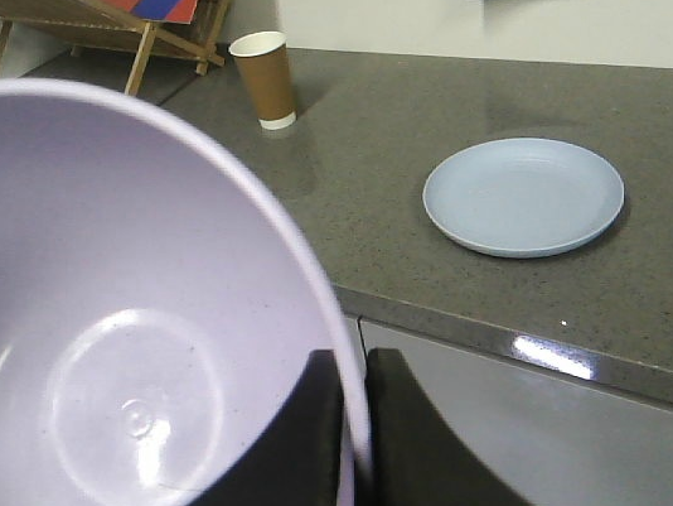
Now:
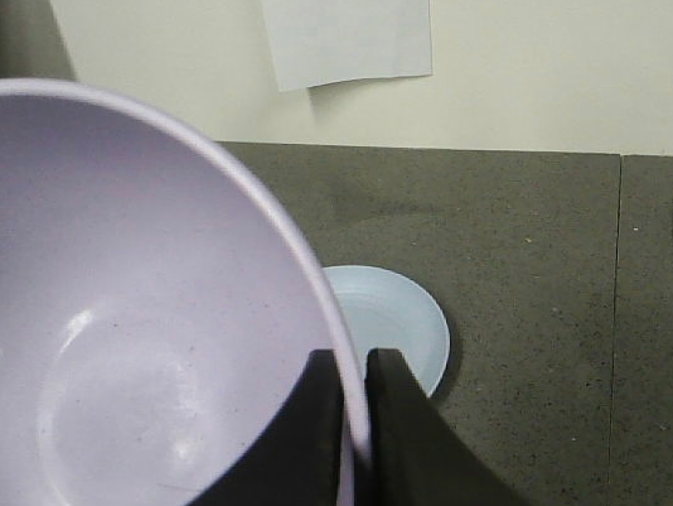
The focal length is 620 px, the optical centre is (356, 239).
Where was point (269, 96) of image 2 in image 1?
[447, 11]
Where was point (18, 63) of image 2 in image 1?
out of view
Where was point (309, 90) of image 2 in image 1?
[485, 2]
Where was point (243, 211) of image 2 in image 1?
moved
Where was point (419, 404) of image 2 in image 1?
on the gripper
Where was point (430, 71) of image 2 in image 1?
out of view
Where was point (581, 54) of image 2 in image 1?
out of view
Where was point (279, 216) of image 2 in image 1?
moved
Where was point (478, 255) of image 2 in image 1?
[641, 141]
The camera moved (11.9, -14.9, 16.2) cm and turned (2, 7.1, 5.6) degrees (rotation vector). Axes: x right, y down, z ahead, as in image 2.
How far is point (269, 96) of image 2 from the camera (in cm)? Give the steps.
In image 1: (447, 11)
Lens distortion: small
Without the rotation = (447, 11) rotated by (-2, -7.1, -5.6) degrees = (348, 33)
Disparity in x = 348 - 269 = 79 px
Pixels from centre = 348 - 356 = -8 px
Depth = (focal length * move right - pixels from centre * move ahead) / disparity = (620 * 11.9 - (-8) * 16.2) / 79 = (7378 - (-129.6)) / 79 = 7507.6 / 79 = 95.0 cm
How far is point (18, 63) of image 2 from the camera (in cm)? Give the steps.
In image 1: out of view, so can't triangulate
Depth: about 108.9 cm
